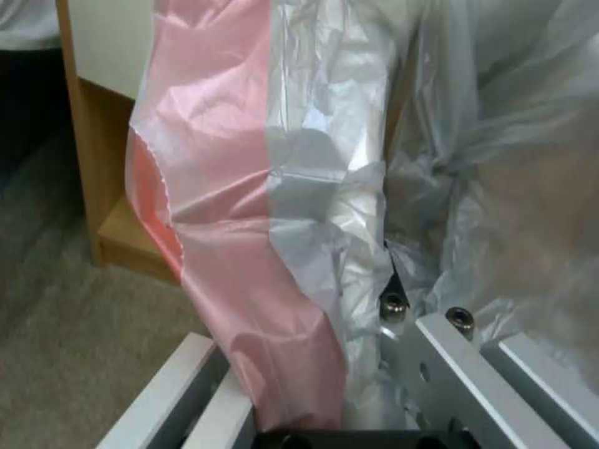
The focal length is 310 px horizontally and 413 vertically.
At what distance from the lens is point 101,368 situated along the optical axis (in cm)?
45.2

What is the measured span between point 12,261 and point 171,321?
258 mm

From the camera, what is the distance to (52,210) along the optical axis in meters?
0.552

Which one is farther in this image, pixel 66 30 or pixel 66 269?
pixel 66 269

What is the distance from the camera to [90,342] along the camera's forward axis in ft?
1.523

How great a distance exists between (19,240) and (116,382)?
259 millimetres

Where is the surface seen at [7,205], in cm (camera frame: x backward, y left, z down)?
(-53.0, 51.4, -2.4)

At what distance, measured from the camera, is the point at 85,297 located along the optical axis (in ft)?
1.622

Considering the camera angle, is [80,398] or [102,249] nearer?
[80,398]

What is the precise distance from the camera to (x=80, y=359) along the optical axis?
44.8 centimetres

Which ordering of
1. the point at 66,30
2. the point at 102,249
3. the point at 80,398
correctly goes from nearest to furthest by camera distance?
the point at 66,30, the point at 80,398, the point at 102,249

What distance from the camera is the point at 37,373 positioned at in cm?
42.2

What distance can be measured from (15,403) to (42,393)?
1.08 inches

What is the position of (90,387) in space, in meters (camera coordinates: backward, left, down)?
(-0.436, 0.303, 0.178)

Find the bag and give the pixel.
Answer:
(269, 205)

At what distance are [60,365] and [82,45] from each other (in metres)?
0.337

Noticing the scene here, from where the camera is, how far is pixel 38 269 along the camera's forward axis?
1.614 ft

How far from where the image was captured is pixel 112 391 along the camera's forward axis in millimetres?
442
